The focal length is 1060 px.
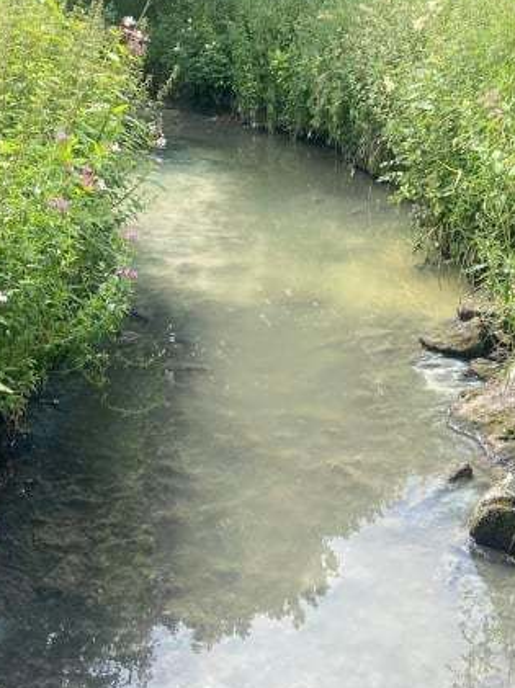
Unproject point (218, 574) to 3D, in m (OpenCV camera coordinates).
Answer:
(-0.16, 0.95, 4.46)

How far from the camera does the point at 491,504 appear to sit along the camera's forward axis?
4.72 m

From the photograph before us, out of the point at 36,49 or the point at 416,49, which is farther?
the point at 416,49

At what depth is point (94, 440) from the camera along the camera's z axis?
5525 mm

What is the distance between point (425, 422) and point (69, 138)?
2454 mm

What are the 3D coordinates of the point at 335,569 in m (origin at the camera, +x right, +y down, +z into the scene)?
(0.33, 0.95, 4.56)

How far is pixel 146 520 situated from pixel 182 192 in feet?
21.4

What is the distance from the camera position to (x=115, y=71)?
716cm

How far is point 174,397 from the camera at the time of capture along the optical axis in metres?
6.07

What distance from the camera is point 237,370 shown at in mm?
6451

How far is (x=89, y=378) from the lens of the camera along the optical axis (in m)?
5.60

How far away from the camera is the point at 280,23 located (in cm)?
1383

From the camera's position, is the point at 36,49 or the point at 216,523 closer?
the point at 216,523

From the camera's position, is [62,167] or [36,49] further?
[36,49]

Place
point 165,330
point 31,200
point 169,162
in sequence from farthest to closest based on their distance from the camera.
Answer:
1. point 169,162
2. point 165,330
3. point 31,200

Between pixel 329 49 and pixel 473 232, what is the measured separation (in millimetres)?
5097

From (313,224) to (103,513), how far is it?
214 inches

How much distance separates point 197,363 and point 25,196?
2.23m

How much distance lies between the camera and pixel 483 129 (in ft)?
24.3

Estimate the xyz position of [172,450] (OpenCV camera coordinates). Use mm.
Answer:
(-436, 541, 5472)

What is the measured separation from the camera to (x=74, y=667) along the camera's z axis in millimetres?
3873

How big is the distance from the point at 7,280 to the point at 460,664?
7.36 ft

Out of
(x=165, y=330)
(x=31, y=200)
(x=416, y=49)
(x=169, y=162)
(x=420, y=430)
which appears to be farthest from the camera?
(x=169, y=162)
